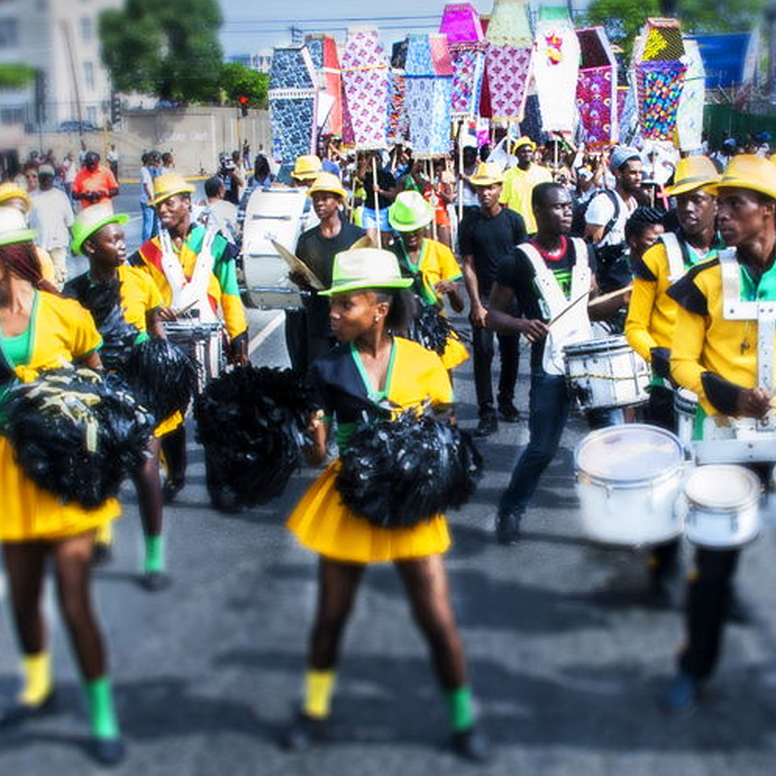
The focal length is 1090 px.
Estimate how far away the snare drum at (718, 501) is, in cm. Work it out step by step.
Endpoints: (723, 464), (723, 548)
Physical span ≈ 24.1 cm
Span in the image = 548 - 464 = 84 px
Distance = focal length · physical span / span in the image = 1090 · 24.1 / 84 = 312.7 cm
